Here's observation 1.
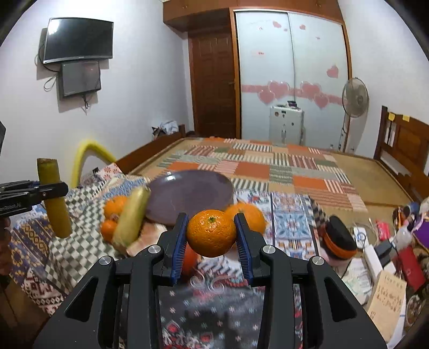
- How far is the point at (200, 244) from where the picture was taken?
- The estimated depth of the point at (200, 244) from the camera is 9.6 cm.
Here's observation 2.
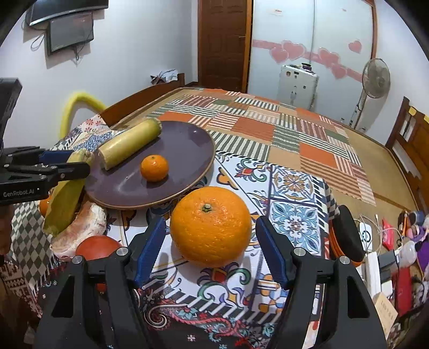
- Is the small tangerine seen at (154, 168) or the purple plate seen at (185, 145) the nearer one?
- In this photo, of the small tangerine seen at (154, 168) and the purple plate seen at (185, 145), the one closer to the camera is the small tangerine.
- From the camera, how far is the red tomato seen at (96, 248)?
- The picture puts the red tomato seen at (96, 248) at a depth of 9.4 cm.
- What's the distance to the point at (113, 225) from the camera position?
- Along the camera's viewing axis, the point at (113, 225) is 15.7 cm out.
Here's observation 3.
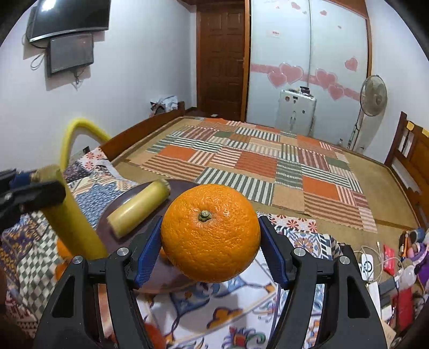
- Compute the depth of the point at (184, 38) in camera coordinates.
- The point at (184, 38) sits 185.3 cm from the camera.
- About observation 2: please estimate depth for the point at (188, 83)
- The distance from the camera to the point at (188, 83) comes out to 243.8 cm.
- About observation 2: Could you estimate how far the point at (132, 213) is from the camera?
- By my estimate, the point at (132, 213) is 17.0 cm from the camera.
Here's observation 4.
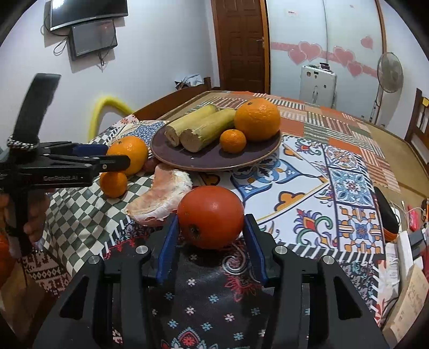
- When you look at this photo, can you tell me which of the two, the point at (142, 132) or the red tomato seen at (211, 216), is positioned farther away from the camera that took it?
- For the point at (142, 132) versus the red tomato seen at (211, 216), the deeper object is the point at (142, 132).
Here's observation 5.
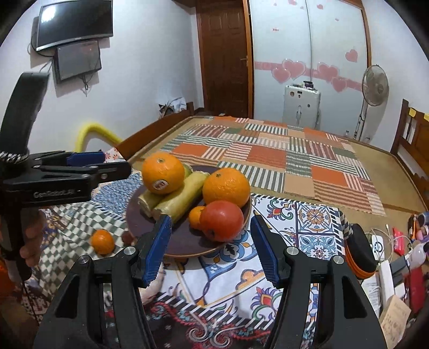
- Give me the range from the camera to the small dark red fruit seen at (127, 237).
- The small dark red fruit seen at (127, 237) sits 20.7 cm from the camera.
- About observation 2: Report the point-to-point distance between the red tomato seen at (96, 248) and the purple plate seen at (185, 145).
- Straight-line distance, the red tomato seen at (96, 248) to the purple plate seen at (185, 145): 18.8 cm.
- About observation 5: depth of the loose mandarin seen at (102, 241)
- The distance between the lens and the loose mandarin seen at (102, 241) is 18.5 cm.
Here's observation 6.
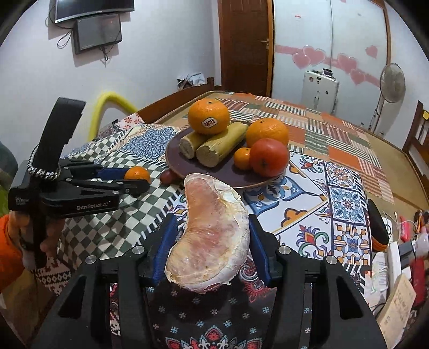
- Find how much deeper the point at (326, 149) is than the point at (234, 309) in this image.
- The point at (326, 149) is farther from the camera than the point at (234, 309) by 50.1 cm.
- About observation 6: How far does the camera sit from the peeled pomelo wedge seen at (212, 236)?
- Relative to the camera, the peeled pomelo wedge seen at (212, 236) sits at a depth of 9.5 cm.
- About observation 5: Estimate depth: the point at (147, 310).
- The point at (147, 310) sits 13.3 cm from the camera.
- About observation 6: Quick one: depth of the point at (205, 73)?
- The distance from the camera to the point at (205, 73) is 219.8 cm.
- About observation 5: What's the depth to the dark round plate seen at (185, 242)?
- Measured from the camera, the dark round plate seen at (185, 242) is 20.1 cm away.
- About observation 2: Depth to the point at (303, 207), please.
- Along the camera's viewing axis, the point at (303, 207) is 17.7 cm out.
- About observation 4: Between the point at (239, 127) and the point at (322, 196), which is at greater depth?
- Ranking the point at (239, 127) and the point at (322, 196) by depth, the farther comes out as the point at (239, 127).
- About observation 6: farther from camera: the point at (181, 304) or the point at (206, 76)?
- Depth comparison of the point at (181, 304) and the point at (206, 76): the farther is the point at (206, 76).
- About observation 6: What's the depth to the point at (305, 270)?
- The estimated depth of the point at (305, 270) from the camera is 6.2 cm.
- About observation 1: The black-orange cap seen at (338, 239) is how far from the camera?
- The picture puts the black-orange cap seen at (338, 239) at a depth of 29.5 cm.
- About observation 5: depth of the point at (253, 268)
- The camera sees the point at (253, 268) at a depth of 17.7 cm.
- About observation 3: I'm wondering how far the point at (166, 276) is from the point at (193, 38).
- The point at (166, 276) lies at a distance from the point at (193, 38) of about 300.4 cm.
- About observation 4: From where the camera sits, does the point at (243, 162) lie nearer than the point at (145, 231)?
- no
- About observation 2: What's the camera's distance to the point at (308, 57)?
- The point at (308, 57) appears at a camera distance of 120.9 cm.
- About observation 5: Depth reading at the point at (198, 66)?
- The depth of the point at (198, 66) is 232.5 cm.
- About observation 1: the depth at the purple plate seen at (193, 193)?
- The purple plate seen at (193, 193) sits 34.7 cm from the camera.
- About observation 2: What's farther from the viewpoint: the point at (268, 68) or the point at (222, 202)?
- Looking at the point at (268, 68) and the point at (222, 202), the one further back is the point at (268, 68).
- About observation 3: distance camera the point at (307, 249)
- The point at (307, 249) is at a depth of 19.5 cm.
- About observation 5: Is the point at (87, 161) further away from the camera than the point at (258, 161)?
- no
